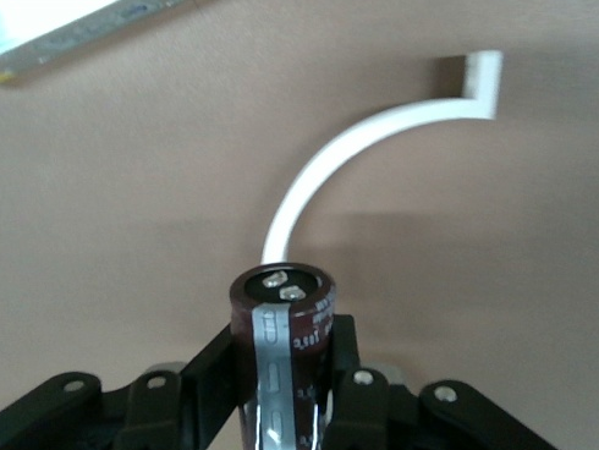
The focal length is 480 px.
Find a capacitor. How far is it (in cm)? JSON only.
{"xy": [284, 300], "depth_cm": 13.1}
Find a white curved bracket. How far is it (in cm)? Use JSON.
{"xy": [477, 104], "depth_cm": 18.1}
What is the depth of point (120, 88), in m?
0.21
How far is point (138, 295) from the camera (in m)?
0.23
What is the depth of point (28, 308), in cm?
24.2
